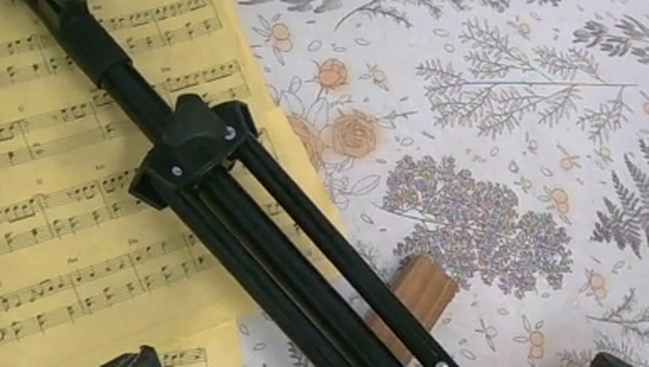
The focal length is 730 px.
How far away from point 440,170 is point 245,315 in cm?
14.9

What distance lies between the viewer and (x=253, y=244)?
347 millimetres

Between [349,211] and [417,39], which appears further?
[417,39]

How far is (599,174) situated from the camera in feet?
1.56

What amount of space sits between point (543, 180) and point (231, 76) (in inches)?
8.08

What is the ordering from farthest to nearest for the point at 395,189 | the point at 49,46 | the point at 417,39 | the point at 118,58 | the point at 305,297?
the point at 417,39, the point at 395,189, the point at 49,46, the point at 118,58, the point at 305,297

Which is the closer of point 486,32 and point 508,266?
point 508,266

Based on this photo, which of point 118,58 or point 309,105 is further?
point 309,105

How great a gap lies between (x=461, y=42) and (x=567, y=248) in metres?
0.15

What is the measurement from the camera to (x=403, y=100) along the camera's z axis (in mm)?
451

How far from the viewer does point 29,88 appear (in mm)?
390

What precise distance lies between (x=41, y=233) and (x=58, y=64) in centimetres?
9.1

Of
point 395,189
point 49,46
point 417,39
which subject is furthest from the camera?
point 417,39

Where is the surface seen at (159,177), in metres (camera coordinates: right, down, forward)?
(-0.073, -0.002, 0.331)

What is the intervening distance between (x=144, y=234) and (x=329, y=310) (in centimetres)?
10.9

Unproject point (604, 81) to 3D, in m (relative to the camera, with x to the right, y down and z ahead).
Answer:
(0.195, -0.071, 0.502)

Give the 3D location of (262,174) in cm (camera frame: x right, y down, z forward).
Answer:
(-2.9, -0.4, 35.2)

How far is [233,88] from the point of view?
0.42 m

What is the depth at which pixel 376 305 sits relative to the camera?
0.34 meters

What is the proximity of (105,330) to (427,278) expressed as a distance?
6.77 inches

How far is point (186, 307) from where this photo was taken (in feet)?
1.22

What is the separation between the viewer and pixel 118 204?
38.2cm

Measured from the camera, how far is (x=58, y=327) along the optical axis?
0.35 metres
